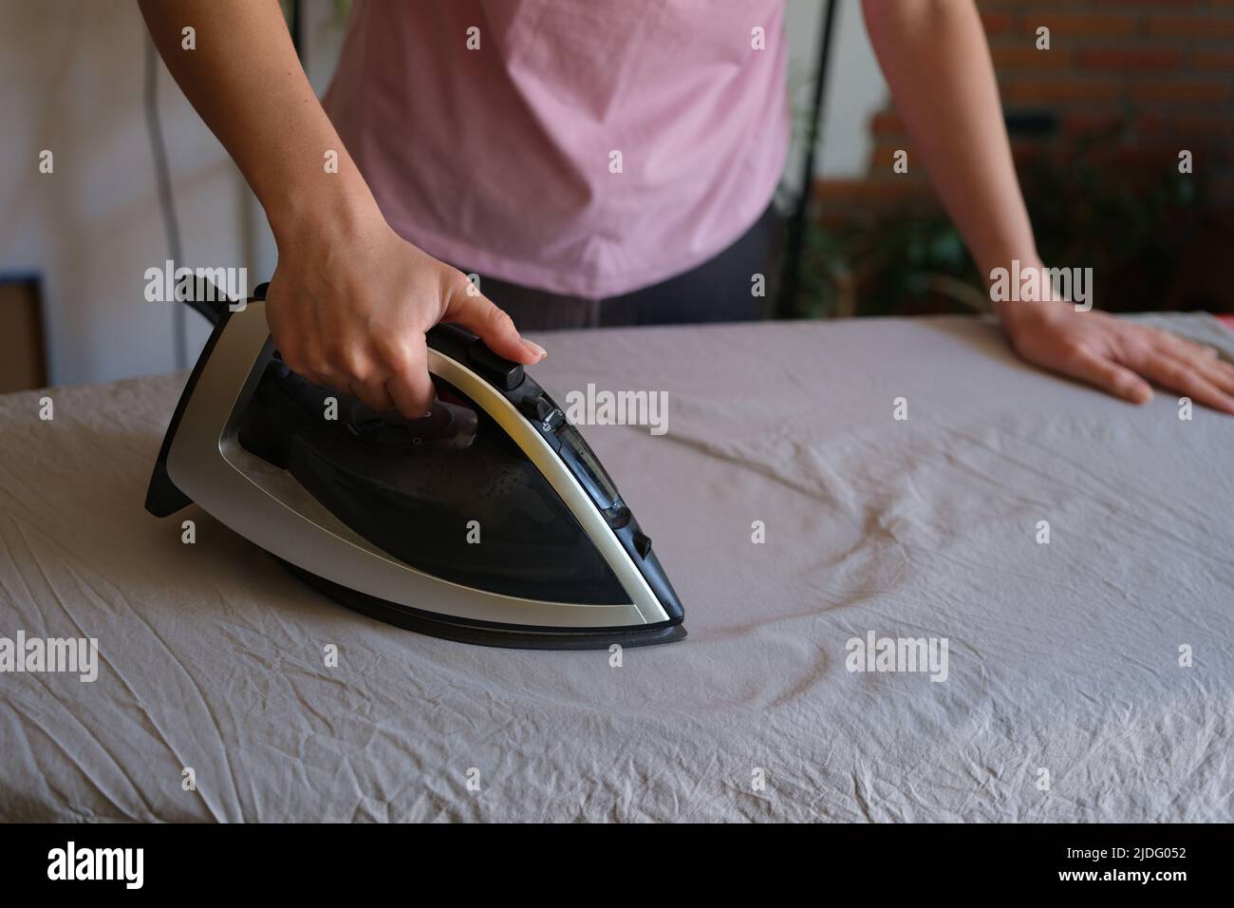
- Does the steam iron at <416, 496> measure less than 3 inches from side to side? Yes or no?
- No
- Of the two, the steam iron at <416, 496> and the dark trousers, which is closest to the camera?
- The steam iron
